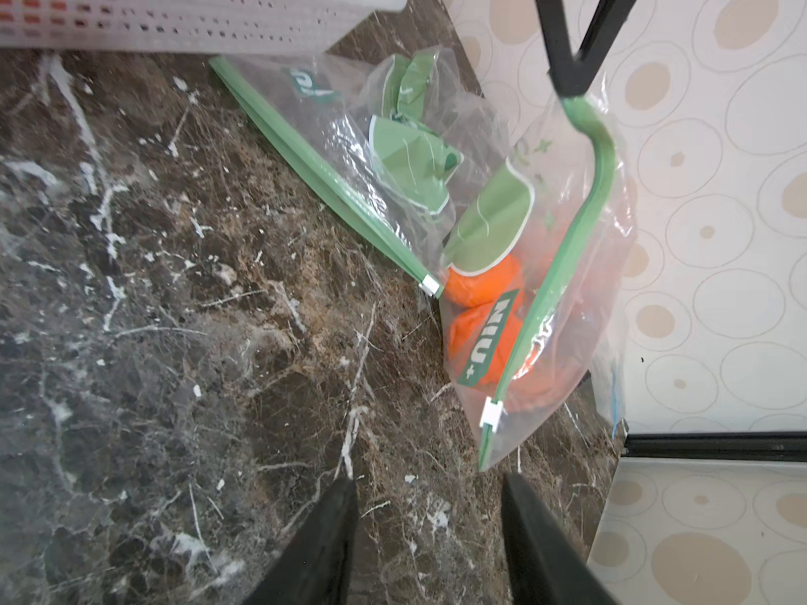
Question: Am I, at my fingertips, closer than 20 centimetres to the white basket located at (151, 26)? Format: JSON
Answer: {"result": false}

